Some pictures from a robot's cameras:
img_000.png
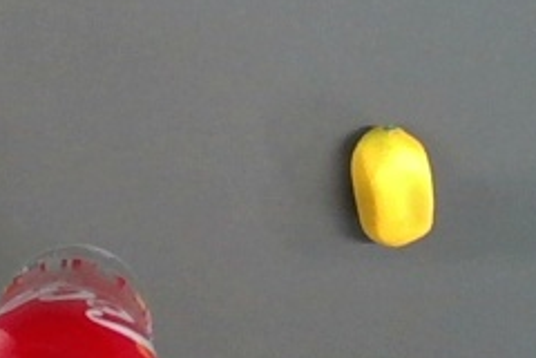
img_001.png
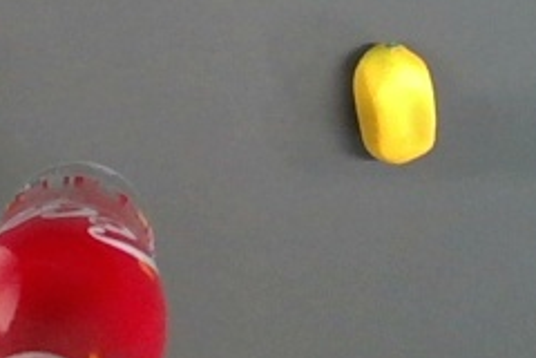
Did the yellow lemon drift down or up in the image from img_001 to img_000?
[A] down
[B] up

[A]

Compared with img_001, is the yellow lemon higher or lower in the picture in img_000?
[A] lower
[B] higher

[A]

